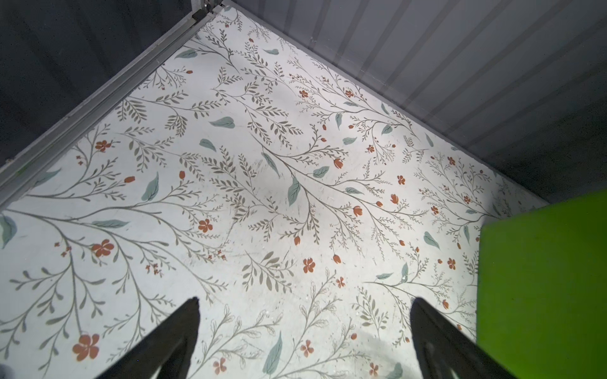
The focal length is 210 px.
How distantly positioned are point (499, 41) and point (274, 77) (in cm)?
34.8

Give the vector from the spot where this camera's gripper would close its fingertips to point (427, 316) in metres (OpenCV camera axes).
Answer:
(0.048, -0.006, -0.014)

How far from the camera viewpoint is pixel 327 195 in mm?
303

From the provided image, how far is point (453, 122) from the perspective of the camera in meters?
0.447

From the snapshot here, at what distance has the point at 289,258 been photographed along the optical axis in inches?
10.05

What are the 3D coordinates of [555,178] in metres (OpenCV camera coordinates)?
(0.548, -0.022, 0.462)

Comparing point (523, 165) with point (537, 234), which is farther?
point (523, 165)

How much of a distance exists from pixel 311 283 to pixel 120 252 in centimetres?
19.9

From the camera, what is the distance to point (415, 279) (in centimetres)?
30.0

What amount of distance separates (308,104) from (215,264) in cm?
26.1

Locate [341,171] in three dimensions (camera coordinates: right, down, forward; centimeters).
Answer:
(5.7, -2.6, 32.5)

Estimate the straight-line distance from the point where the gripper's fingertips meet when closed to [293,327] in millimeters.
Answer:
163

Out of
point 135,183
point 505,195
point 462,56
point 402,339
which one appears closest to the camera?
point 135,183

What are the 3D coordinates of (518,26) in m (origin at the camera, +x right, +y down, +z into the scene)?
(0.307, -0.219, 0.303)

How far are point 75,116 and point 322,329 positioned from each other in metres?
0.401

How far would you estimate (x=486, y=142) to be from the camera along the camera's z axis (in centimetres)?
45.5

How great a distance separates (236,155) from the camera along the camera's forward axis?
28.0 centimetres

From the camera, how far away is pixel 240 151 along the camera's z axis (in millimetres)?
284

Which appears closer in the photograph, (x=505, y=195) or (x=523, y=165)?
(x=505, y=195)

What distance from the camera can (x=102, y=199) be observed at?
217 millimetres

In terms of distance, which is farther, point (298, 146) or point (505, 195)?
point (505, 195)

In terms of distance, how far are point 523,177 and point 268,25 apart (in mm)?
641

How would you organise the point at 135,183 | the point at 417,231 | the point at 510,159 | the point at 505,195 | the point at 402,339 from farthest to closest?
the point at 510,159 → the point at 505,195 → the point at 417,231 → the point at 402,339 → the point at 135,183

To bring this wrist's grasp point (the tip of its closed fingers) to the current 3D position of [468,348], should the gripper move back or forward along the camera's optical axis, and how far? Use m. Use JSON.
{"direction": "back", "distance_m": 0.028}

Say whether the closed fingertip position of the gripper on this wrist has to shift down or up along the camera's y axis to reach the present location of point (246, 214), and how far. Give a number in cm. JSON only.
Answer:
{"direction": "up", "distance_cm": 2.3}

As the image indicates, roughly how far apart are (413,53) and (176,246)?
45.9cm

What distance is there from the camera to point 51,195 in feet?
0.671
